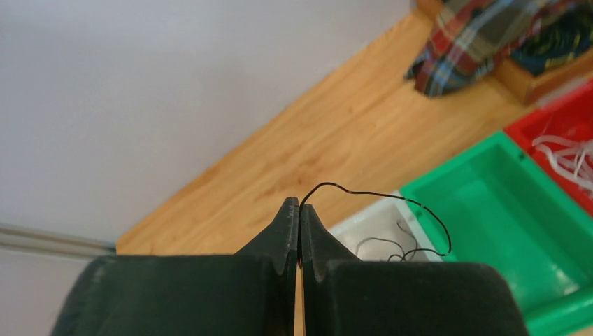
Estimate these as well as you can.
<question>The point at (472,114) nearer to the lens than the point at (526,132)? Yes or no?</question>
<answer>no</answer>
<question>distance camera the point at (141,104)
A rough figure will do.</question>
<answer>0.45 m</answer>
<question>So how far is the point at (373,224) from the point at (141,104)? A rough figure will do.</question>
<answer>0.37 m</answer>
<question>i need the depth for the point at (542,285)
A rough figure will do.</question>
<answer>0.31 m</answer>
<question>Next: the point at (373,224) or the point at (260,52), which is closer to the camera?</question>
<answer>the point at (373,224)</answer>
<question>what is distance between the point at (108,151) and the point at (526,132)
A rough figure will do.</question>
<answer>0.57 m</answer>
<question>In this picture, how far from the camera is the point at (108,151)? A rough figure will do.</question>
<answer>0.48 m</answer>
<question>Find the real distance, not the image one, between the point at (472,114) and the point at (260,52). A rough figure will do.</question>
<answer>0.32 m</answer>
